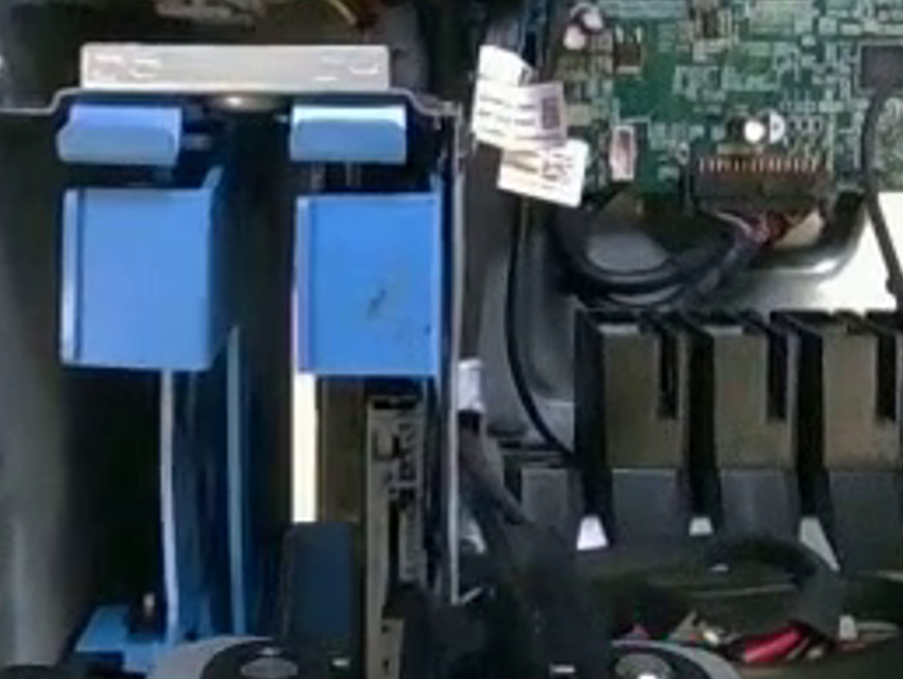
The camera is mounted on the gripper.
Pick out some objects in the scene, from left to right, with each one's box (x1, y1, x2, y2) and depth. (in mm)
blue drive bracket: [56, 102, 228, 374], 201 mm
blue drive bracket: [294, 186, 448, 382], 199 mm
black cable bundle: [550, 186, 763, 308], 325 mm

